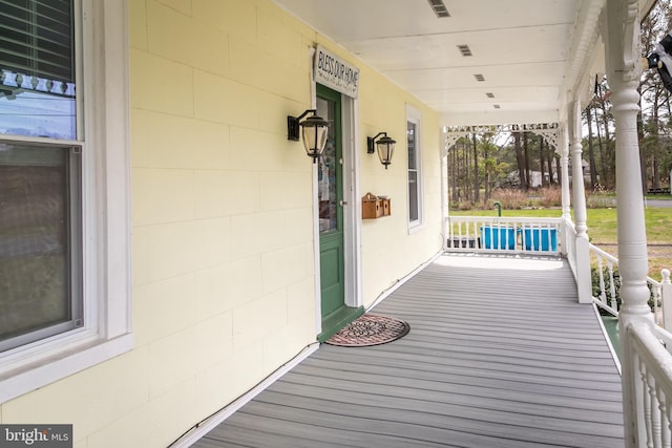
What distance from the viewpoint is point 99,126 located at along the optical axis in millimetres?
1896

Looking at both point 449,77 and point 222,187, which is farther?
point 449,77

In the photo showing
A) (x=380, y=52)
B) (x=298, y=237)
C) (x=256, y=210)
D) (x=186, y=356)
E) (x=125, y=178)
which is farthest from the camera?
(x=380, y=52)

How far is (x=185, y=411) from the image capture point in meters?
2.35

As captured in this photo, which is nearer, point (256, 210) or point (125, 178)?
point (125, 178)

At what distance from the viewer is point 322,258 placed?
13.6 feet

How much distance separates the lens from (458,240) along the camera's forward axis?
383 inches

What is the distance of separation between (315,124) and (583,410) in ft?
7.67

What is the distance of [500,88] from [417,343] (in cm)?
389

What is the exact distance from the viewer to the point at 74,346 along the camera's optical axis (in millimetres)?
1804

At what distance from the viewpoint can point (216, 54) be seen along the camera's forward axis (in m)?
2.60

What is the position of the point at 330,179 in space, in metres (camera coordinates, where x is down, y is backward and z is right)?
(-0.39, -4.38, -0.05)

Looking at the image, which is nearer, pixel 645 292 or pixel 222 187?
pixel 645 292

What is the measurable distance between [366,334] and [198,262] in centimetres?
199

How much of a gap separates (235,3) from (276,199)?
1.18m

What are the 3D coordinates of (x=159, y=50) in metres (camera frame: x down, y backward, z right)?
(-0.77, -2.21, -0.79)

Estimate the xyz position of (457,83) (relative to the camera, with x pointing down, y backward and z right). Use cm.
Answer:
(-170, -597, 147)

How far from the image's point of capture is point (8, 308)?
1623 millimetres

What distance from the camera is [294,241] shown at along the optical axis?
3445 millimetres

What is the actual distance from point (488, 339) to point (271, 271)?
1914 mm

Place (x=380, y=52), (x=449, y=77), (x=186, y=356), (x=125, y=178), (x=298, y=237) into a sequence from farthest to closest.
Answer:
(x=449, y=77) → (x=380, y=52) → (x=298, y=237) → (x=186, y=356) → (x=125, y=178)

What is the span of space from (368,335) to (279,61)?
222 cm

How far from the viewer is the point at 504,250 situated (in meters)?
8.83
